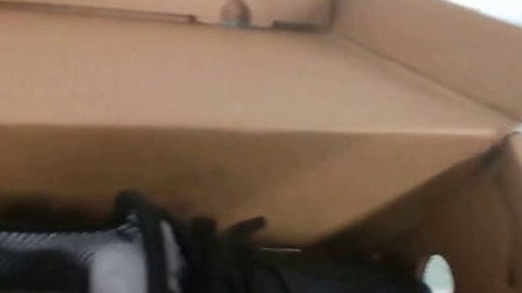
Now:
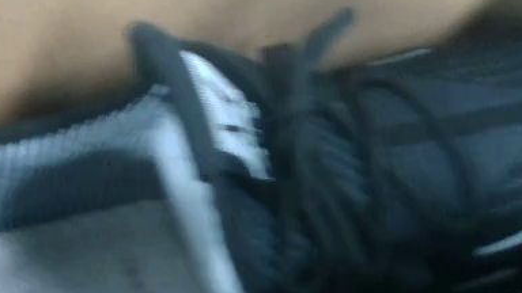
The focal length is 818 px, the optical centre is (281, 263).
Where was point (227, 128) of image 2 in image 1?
[170, 272]
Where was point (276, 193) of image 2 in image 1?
out of view
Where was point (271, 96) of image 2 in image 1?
[197, 256]
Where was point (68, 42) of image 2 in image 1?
[68, 178]
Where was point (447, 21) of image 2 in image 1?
[317, 235]
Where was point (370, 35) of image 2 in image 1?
[264, 229]
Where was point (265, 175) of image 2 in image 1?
out of view
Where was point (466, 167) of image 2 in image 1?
out of view
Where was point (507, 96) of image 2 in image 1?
out of view
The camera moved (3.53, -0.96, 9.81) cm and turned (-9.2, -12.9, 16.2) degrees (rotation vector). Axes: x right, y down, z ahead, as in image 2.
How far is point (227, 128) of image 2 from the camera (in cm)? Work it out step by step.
In image 1: (170, 272)
Lens distortion: small
Corrected for the turn = (170, 272) rotated by (9.2, 12.9, -16.2) degrees = (341, 146)
Shift in x = 341 − 227 = 114 px
Pixels from centre = 341 − 281 = 60 px
Depth = (focal length × move right − pixels from centre × move ahead) / shift = (818 × 3.53 − 60 × 9.81) / 114 = (2887.54 − 588.6) / 114 = 2298.94 / 114 = 20.2 cm
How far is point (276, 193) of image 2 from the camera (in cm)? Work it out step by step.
In image 1: out of view, so can't triangulate
Depth by eye ≈ 22.0 cm
